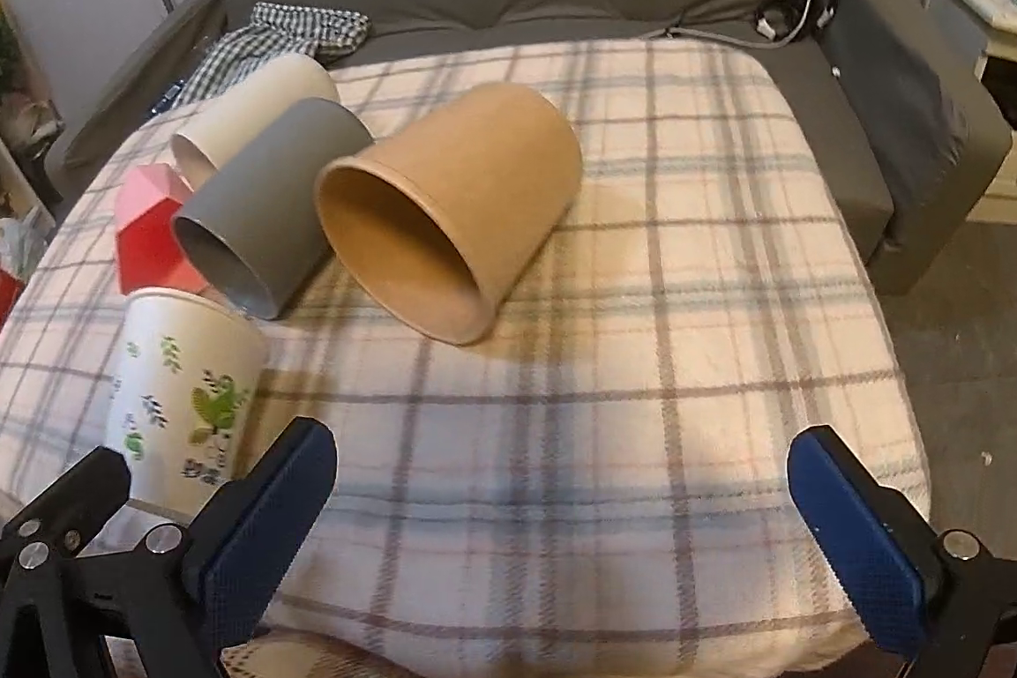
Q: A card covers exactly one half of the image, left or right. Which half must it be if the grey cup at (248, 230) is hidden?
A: left
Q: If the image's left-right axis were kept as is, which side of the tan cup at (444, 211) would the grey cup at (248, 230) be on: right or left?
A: left
